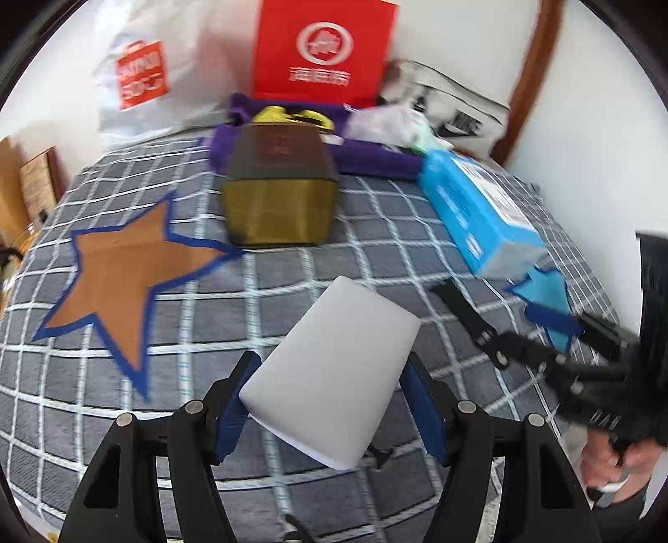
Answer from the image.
Give me the depth of the checked bedcover at pixel x=250, y=301. A rough figure will do.
=> I'd estimate 0.16 m.
Can you tell me whether the white sponge at pixel x=334, y=376 or pixel x=416, y=440 is closer to the camera?
=> The white sponge at pixel x=334, y=376.
Between pixel x=221, y=237 and pixel x=322, y=496, which is nearer the lens?
=> Pixel x=322, y=496, I think.
Is pixel x=155, y=316 more in the foreground than pixel x=266, y=268?
=> Yes
Say whether pixel x=208, y=206 is located less than 0.4 m from the camera that shot this.
=> Yes
Find the distance between pixel x=547, y=314 and the camera. A rough figure will do.
=> Approximately 0.16 m.
